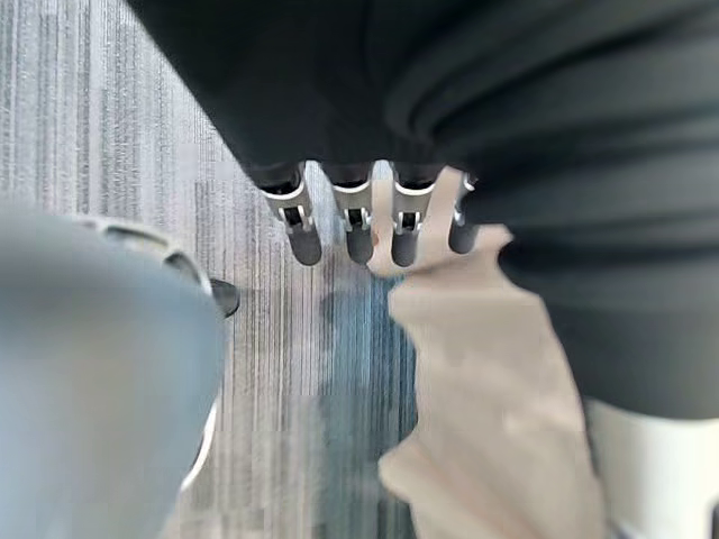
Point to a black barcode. No black barcode in view
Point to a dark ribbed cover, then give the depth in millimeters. (584, 168), 55 millimeters
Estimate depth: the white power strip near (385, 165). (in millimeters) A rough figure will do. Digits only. White power strip not found
